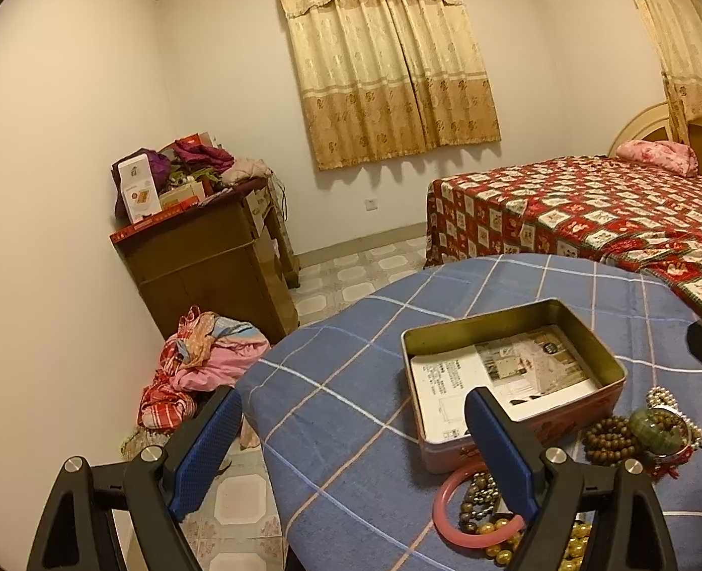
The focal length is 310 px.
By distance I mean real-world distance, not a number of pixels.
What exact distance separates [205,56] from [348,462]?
256.7 cm

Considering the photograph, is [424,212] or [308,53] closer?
[308,53]

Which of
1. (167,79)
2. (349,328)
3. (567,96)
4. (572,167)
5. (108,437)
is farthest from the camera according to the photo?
(567,96)

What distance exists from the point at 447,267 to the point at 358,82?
1.94m

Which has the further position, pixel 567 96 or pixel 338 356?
pixel 567 96

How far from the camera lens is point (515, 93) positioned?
2009 mm

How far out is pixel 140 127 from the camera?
4.166 feet

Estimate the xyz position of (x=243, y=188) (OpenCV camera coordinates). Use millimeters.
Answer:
(-405, -373, 1087)

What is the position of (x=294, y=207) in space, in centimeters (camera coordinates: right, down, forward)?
(-42.2, -59.1, 225.6)

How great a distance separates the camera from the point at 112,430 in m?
0.69

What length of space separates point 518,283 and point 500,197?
638 mm

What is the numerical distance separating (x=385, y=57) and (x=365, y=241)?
1.47 m

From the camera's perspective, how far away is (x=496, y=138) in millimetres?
2137

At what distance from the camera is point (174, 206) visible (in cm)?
100.3

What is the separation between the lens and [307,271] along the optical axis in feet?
7.72

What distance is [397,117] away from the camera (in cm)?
199.3

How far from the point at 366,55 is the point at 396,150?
779 mm

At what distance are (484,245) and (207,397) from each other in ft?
3.85

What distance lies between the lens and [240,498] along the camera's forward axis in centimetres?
77.5

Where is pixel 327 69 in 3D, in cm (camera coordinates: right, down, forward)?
(-16.3, -153.2, 179.6)

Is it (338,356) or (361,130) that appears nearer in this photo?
(338,356)

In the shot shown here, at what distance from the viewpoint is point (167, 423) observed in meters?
0.82

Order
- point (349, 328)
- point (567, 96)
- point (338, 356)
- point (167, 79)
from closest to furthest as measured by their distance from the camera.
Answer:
point (338, 356) → point (349, 328) → point (167, 79) → point (567, 96)
